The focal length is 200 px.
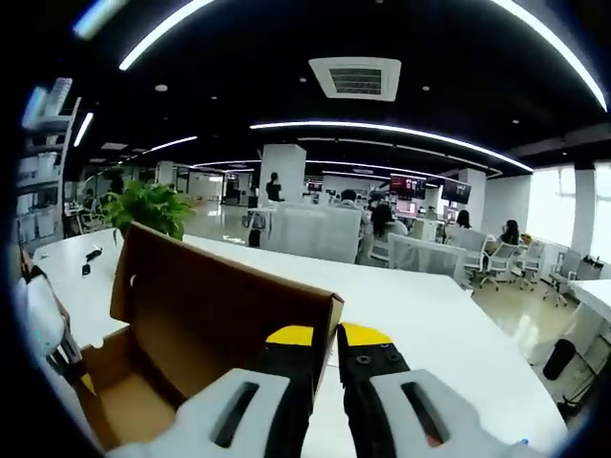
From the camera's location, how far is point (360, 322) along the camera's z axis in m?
0.459

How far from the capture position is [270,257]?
2.928 feet

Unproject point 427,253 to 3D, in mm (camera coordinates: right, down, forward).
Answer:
(516, 98, 872)

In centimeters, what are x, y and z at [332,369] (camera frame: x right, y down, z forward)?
(2.2, 24.5, 29.9)

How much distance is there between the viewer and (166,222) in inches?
20.46

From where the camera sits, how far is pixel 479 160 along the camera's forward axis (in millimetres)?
3537

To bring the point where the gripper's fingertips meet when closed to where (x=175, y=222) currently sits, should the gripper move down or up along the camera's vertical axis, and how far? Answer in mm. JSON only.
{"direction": "up", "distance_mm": 90}

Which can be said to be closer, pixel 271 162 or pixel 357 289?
pixel 357 289

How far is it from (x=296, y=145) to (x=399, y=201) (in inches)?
113.92

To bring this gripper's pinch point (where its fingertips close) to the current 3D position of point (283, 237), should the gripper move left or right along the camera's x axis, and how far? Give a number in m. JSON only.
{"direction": "left", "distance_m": 0.205}

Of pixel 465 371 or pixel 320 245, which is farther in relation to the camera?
pixel 320 245

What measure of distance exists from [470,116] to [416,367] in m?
3.370

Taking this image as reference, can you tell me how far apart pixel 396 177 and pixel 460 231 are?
4.507ft

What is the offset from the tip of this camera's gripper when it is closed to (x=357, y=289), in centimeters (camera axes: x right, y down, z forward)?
(11.4, 13.4, 52.0)

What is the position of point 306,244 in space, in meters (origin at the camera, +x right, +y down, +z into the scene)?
(-0.067, 0.059, 1.014)

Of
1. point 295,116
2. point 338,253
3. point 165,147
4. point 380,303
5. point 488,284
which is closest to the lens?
point 380,303

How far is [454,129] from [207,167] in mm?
5484

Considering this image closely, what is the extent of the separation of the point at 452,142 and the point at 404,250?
3515 millimetres

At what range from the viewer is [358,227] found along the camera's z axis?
97.3 centimetres

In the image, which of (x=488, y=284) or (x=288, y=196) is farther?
(x=288, y=196)

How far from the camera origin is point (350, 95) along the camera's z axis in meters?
2.278

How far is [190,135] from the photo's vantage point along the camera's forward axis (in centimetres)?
362.4

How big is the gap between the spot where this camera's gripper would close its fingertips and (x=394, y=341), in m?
0.354

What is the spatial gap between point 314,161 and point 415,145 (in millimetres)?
2422

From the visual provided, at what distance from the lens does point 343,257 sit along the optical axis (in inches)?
38.17

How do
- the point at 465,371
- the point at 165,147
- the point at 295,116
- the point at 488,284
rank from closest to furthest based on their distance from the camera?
the point at 465,371 < the point at 488,284 < the point at 295,116 < the point at 165,147

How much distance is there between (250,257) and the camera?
85.6cm
